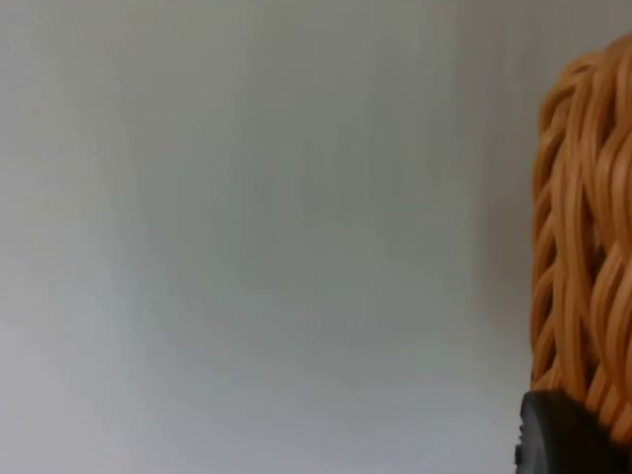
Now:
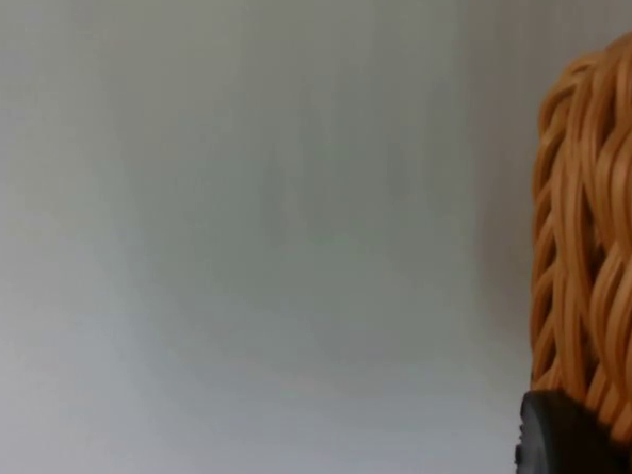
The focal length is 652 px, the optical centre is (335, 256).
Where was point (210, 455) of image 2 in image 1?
[189, 446]
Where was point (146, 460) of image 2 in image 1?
[124, 450]
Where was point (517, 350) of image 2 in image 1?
[499, 348]
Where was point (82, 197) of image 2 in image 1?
[65, 181]
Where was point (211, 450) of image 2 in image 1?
[190, 440]
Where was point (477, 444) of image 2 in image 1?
[457, 441]
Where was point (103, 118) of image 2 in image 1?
[89, 102]
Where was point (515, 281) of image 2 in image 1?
[498, 279]
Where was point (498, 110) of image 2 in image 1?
[486, 107]
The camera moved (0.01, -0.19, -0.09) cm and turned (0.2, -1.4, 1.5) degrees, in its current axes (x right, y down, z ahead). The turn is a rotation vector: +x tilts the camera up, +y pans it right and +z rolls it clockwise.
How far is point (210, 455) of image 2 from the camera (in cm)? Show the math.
Match in image 1: (189, 446)
Lens distortion: small
With the camera's turn undone = (189, 446) rotated by (-0.2, 1.4, -1.5) degrees = (211, 451)
Disparity in y = 451 - 455 = -4 px, too small to triangulate
Estimated depth ~ 23.5 cm
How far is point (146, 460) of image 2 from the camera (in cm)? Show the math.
Match in image 1: (124, 450)
Lens distortion: small
With the camera's turn undone = (124, 450) rotated by (-0.2, 1.4, -1.5) degrees = (146, 456)
Disparity in y = 456 - 460 = -4 px, too small to triangulate
Estimated depth ~ 22.8 cm
